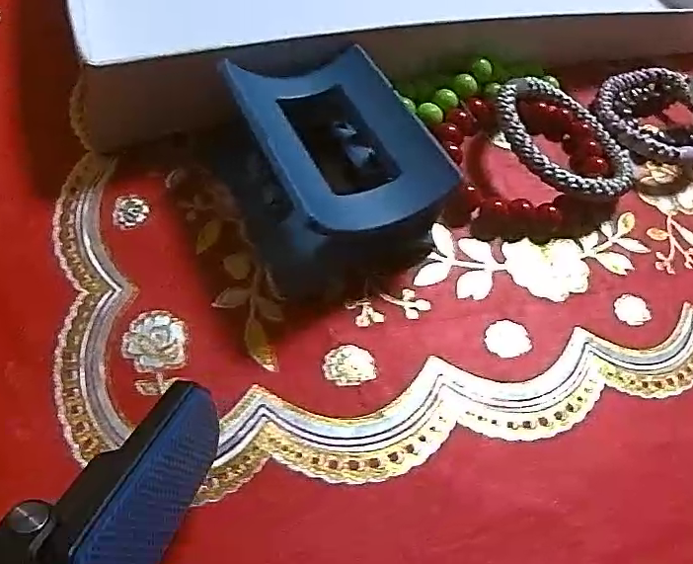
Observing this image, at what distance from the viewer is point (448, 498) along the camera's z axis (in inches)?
5.34

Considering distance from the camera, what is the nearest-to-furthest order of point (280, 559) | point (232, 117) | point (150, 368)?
point (280, 559) → point (150, 368) → point (232, 117)

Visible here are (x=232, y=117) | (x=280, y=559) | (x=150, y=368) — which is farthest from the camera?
(x=232, y=117)

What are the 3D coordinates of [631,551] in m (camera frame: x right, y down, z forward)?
(0.068, 0.070, 0.131)

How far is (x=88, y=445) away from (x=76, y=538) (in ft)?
0.19

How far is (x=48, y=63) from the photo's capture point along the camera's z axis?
0.20 m

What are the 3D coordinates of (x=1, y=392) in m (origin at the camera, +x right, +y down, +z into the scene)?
(-0.087, 0.028, 0.132)

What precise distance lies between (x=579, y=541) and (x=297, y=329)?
8.9cm

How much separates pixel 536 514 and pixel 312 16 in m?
0.20

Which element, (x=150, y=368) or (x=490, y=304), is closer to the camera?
(x=150, y=368)

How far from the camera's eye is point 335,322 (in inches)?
6.24

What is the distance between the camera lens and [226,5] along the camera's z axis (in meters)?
0.23

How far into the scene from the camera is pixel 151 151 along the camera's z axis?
0.18m

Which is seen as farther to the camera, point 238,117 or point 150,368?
point 238,117

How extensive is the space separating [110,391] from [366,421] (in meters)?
0.06

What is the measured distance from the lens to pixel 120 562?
83 millimetres

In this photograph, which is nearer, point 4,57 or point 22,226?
point 22,226

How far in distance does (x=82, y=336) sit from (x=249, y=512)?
60mm

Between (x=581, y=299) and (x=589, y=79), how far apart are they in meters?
0.12

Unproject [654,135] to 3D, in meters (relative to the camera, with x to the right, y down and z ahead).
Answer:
(0.121, -0.058, 0.214)

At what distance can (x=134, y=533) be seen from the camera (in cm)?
8.8

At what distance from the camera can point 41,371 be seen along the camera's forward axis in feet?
0.45

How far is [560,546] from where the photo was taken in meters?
0.13
